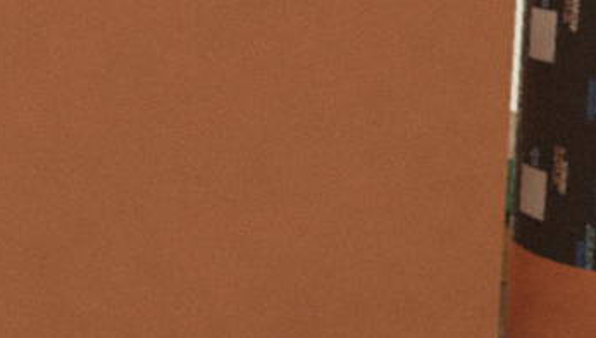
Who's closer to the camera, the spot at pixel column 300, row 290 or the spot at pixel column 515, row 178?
The spot at pixel column 300, row 290 is closer.
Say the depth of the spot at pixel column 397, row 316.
It's roughly 0.308 m from the lens.
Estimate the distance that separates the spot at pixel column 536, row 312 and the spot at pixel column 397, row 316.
I'd say 0.126 m.
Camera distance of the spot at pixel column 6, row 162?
0.289 m from the camera.
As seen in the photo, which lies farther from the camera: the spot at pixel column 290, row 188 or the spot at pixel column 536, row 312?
I think the spot at pixel column 536, row 312.
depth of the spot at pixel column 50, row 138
0.289 m, roughly.
